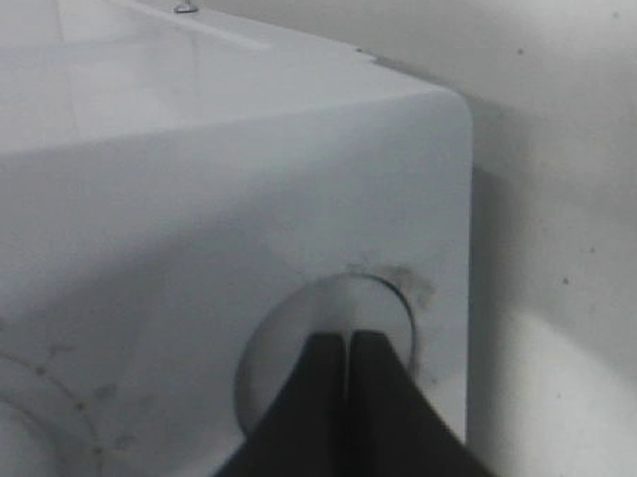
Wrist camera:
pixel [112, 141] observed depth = 9.7 cm.
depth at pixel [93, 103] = 11.7 cm.
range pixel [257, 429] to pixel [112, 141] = 4.3 cm.
